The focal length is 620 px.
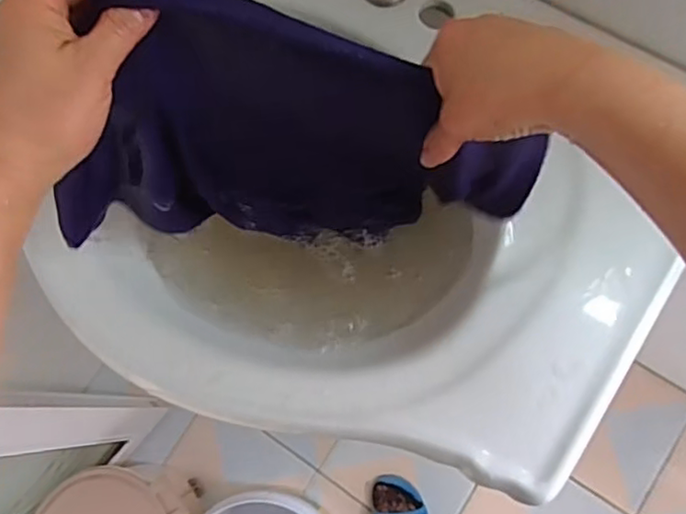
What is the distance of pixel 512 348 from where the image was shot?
44.4 centimetres

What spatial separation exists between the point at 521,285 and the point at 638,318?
77 millimetres

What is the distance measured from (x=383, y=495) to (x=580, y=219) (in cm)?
80.3

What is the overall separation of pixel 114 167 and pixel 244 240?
0.145 meters

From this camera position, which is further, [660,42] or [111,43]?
[660,42]

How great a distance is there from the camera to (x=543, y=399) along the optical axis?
43.2 cm

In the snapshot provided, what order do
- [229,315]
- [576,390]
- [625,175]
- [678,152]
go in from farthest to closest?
[229,315] → [576,390] → [625,175] → [678,152]

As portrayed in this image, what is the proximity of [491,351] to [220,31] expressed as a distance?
10.99 inches

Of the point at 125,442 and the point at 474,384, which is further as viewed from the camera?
the point at 125,442

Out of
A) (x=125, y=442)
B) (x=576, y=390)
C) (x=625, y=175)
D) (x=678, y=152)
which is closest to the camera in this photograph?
(x=678, y=152)

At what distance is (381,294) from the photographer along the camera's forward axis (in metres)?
0.492

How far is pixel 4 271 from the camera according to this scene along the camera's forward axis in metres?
0.258

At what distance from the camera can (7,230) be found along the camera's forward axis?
0.836 feet

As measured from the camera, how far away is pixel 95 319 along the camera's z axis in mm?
461

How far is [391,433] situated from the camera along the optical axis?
429 mm

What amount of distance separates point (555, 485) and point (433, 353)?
11.2 centimetres

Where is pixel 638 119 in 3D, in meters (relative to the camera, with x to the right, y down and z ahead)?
(0.126, -0.059, 0.274)

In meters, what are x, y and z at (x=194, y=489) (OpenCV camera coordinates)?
(-0.274, 0.425, 1.135)

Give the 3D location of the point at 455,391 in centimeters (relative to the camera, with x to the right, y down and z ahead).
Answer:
(7.6, 9.2, 43.8)

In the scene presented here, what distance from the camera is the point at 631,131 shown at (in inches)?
10.92

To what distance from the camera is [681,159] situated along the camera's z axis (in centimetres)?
27.1

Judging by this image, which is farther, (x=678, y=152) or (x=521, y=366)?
(x=521, y=366)

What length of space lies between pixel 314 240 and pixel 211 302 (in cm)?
9.8
